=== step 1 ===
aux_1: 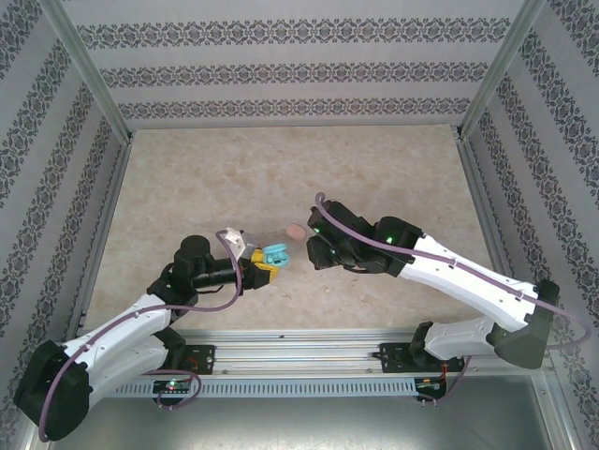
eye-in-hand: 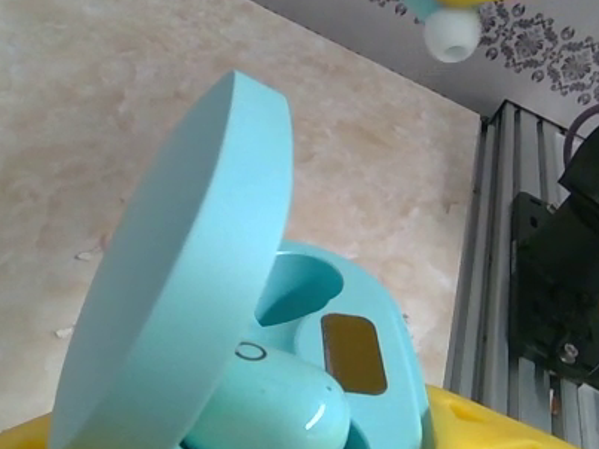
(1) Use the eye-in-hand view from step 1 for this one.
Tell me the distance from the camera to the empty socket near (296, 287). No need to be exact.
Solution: ~106 mm
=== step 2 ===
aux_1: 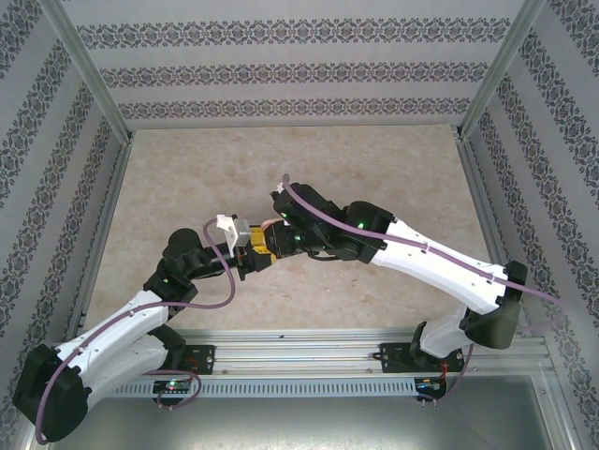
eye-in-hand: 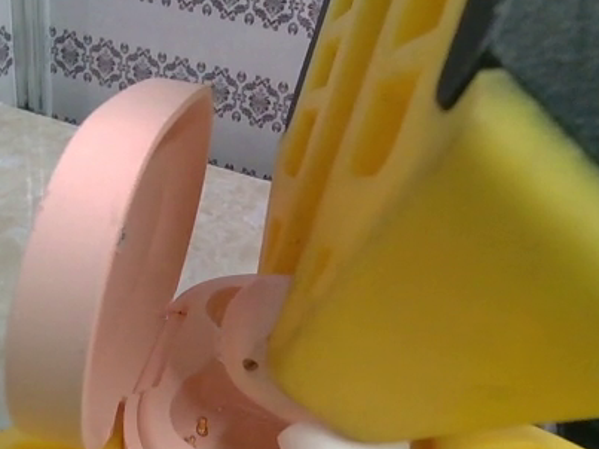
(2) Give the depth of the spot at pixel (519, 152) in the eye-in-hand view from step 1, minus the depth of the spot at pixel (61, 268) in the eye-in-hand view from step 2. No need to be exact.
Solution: 576 mm
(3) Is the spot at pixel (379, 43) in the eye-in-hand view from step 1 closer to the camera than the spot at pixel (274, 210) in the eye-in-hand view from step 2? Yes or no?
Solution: no
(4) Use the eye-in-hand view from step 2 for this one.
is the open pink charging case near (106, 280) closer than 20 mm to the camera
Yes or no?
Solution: no
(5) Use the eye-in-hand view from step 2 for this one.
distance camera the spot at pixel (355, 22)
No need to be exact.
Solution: ~74 mm
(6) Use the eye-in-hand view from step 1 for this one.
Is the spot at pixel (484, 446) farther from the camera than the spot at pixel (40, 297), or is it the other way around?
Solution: the spot at pixel (40, 297)
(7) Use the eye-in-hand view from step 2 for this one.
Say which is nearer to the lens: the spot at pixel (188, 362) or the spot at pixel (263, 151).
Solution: the spot at pixel (188, 362)
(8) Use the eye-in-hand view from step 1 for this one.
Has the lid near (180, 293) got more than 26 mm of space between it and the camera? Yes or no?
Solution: yes
